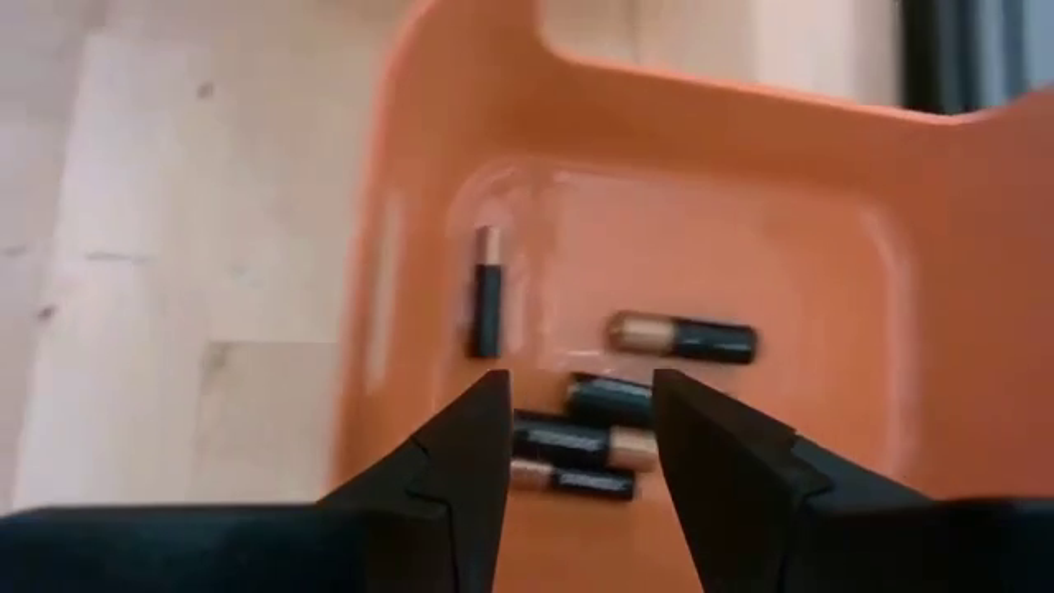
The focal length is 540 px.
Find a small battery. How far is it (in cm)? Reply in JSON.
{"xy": [643, 331], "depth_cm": 17.2}
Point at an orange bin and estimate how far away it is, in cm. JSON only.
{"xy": [835, 223], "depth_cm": 19.5}
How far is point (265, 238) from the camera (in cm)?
16.7
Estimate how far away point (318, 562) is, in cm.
3.7
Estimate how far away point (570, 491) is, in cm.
16.5
